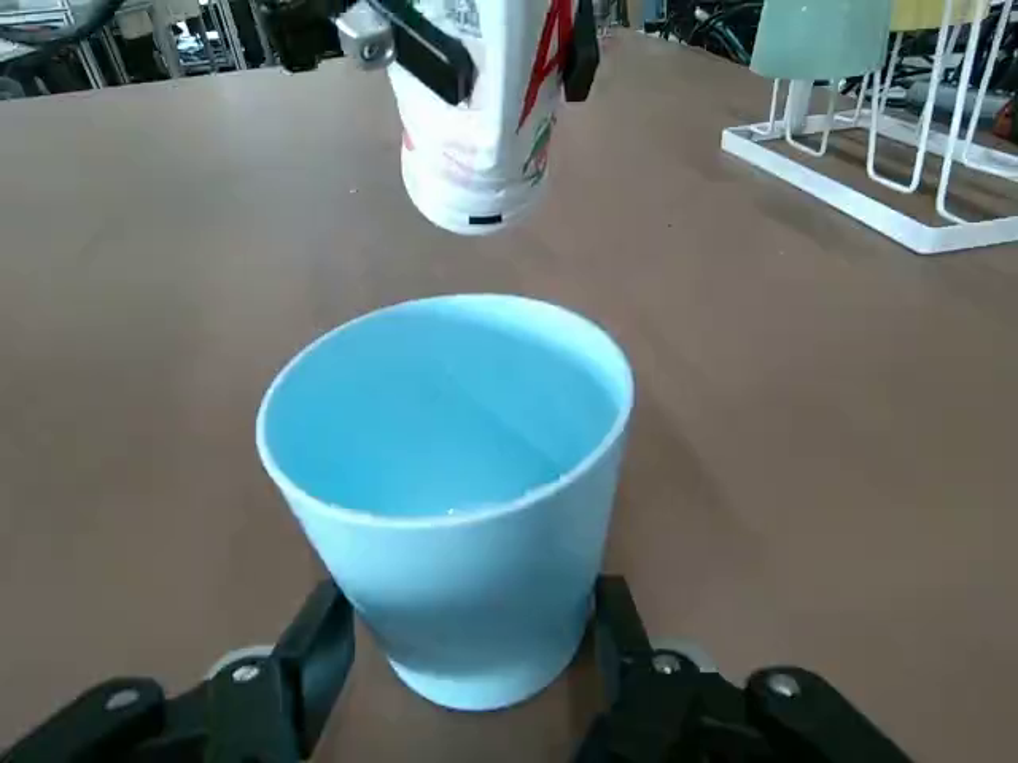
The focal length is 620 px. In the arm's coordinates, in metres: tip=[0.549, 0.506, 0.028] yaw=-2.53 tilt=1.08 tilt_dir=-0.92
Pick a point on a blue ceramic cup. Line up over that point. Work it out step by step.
Blue ceramic cup: at (442, 437)
Spot straight below the gripper: (486, 652)
Offset right in the picture ≈ -0.008 m
Offset up in the picture ≈ 0.036 m
Picture right, in the arm's axes = (cos(yaw), sin(yaw)) = (cos(-2.53), sin(-2.53)) = (-0.819, -0.574)
Picture up, in the arm's axes = (-sin(yaw), cos(yaw)) = (0.574, -0.819)
Move = offset right × picture right + offset up × picture up = -0.008 × (-0.819, -0.574) + 0.036 × (0.574, -0.819) = (0.027, -0.025) m
New position = tip + move = (0.549, 0.506) + (0.027, -0.025) = (0.576, 0.481) m
Distance to move = √(0.027² + (-0.025)²) = 0.037 m
Lined up to begin with (within 0.02 m)? 0.037 ≥ 0.02, so no
